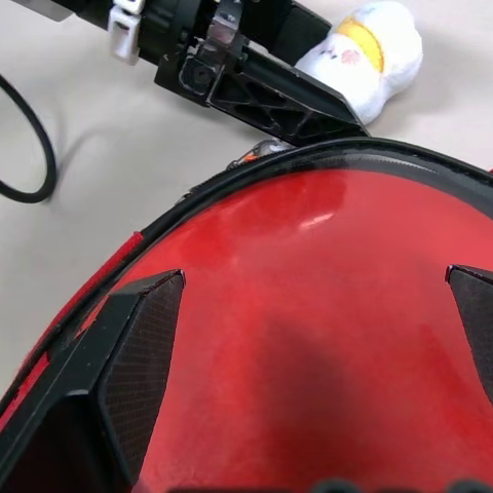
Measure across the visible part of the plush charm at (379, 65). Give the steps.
Real size ≈ 4.5 cm
Opposite edges: (338, 24), (403, 89)
Apparent size = √((403 - 338)² + (89 - 24)²) = 92 px
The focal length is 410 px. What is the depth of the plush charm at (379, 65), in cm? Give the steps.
Distance from the camera = focal length × real size / apparent size = 410 × 4.5 / 92 = 20.1 cm
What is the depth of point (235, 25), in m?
0.153
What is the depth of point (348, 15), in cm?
19.5
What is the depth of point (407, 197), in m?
0.157
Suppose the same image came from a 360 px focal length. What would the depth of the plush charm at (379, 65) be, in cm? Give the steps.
Distance from the camera = focal length × real size / apparent size = 360 × 4.5 / 92 = 17.6 cm
